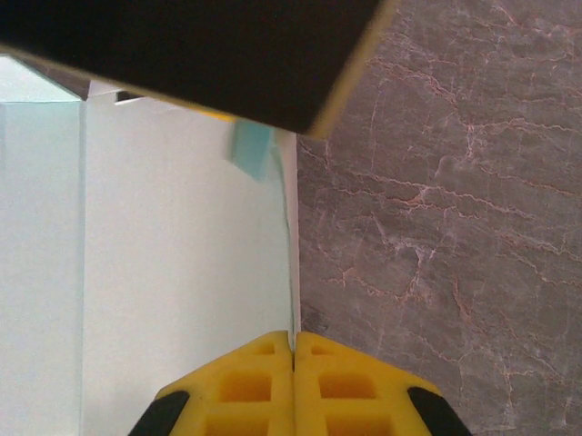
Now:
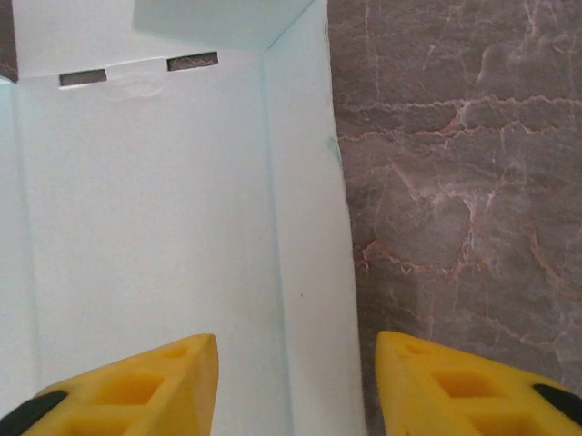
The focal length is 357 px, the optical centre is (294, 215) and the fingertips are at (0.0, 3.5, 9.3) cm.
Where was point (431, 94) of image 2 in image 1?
[405, 176]
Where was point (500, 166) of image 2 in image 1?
[441, 233]
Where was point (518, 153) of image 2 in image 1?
[453, 227]
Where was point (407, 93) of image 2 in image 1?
[391, 171]
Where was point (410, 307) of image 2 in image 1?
[369, 320]
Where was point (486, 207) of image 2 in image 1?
[429, 258]
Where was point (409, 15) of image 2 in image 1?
[400, 123]
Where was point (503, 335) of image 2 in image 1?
[428, 350]
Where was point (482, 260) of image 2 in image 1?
[421, 294]
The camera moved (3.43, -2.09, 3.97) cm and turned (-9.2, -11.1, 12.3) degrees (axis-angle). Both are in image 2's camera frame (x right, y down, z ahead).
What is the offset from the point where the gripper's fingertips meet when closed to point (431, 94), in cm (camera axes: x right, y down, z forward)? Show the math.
Match in image 1: (405, 176)
Lens distortion: small
Without the rotation = (405, 176) rotated by (9.2, 11.1, -12.3) degrees = (473, 77)
Disparity in x = 473 - 431 = 42 px
Pixels from centre = 473 - 294 = 179 px
Depth = (focal length * move right - pixels from centre * move ahead) / disparity = (357 * 3.43 - 179 * 3.97) / 42 = (1224.51 - 710.63) / 42 = 513.88 / 42 = 12.2 cm
Right of the camera = (x - centre x) * depth / focal length = (431 - 294) * 12.2 / 357 = 4.7 cm
Down from the camera = (y - centre y) * depth / focal length = (94 - 215) * 12.2 / 357 = -4.1 cm
Offset = (right, down, depth) - fingertips = (4.7, -4.1, 12.2) - (0.0, 3.5, 9.3) = (4.7, -7.6, 2.9) cm
Between the fingers? no
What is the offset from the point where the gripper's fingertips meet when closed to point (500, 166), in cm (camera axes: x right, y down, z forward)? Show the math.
Match in image 1: (441, 233)
Lens distortion: small
Without the rotation = (441, 233) rotated by (9.2, 11.1, -12.3) degrees = (526, 131)
Disparity in y = 131 - 166 = -35 px
Pixels from centre = 131 - 215 = -84 px
Depth = (focal length * move down - pixels from centre * move ahead) / disparity = (357 * (-2.09) - (-84) * 3.97) / (-35) = (-746.13 - (-333.48)) / (-35) = -412.65 / (-35) = 11.8 cm
Right of the camera = (x - centre x) * depth / focal length = (500 - 294) * 11.8 / 357 = 6.8 cm
Down from the camera = (y - centre y) * depth / focal length = (166 - 215) * 11.8 / 357 = -1.6 cm
Offset = (right, down, depth) - fingertips = (6.8, -1.6, 11.8) - (0.0, 3.5, 9.3) = (6.8, -5.1, 2.5) cm
Between the fingers? no
